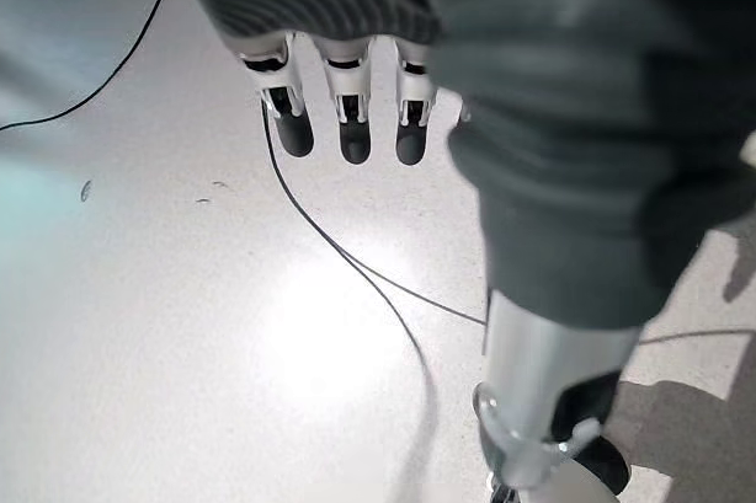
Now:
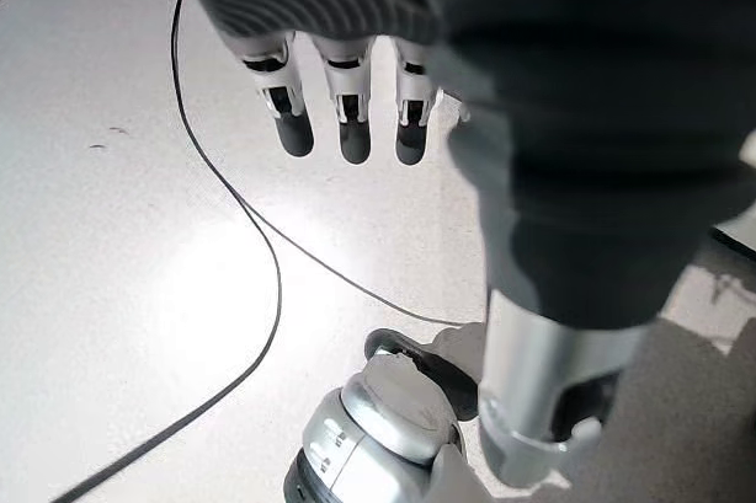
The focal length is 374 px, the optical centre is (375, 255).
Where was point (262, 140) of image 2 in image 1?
[348, 181]
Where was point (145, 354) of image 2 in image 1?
[249, 402]
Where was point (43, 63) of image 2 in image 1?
[155, 129]
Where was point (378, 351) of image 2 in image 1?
hidden
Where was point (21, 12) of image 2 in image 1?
[135, 86]
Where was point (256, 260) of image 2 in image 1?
[351, 303]
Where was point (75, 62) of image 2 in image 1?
[181, 125]
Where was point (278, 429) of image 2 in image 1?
[384, 492]
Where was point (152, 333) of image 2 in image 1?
[254, 381]
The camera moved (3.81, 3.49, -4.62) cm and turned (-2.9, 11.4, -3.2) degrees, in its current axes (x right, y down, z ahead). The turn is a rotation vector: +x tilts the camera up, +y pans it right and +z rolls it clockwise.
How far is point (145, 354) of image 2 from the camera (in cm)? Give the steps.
Same point in image 1: (249, 402)
Lens distortion: small
Without the rotation = (249, 402) rotated by (2.9, -11.4, 3.2) degrees = (154, 383)
Parallax in y = 383 - 354 = 29 px
Pixels from centre = 383 - 255 = 128 px
Depth = (focal length × move down - pixels from centre × move ahead) / parallax = (374 × 3.49 - 128 × (-4.62)) / 29 = (1305.26 - (-591.36)) / 29 = 1896.62 / 29 = 65.4 cm
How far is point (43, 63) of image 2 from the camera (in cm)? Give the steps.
Same point in image 1: (155, 129)
Lens distortion: too large to triangulate
Depth by eye ≈ 77.7 cm
